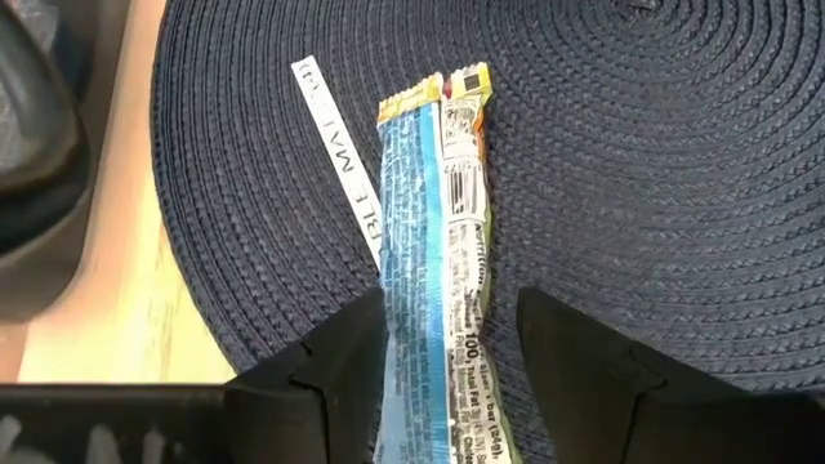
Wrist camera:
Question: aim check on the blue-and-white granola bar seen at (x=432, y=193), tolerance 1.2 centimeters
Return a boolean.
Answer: False

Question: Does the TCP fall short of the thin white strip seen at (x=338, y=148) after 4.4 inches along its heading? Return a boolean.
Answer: False

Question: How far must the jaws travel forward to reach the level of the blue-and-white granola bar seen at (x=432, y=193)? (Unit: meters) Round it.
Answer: 0.03

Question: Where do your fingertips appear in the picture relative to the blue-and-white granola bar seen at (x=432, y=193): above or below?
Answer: Below

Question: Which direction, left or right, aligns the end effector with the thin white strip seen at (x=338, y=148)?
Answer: left

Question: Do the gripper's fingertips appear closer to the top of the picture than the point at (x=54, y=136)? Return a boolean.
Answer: False

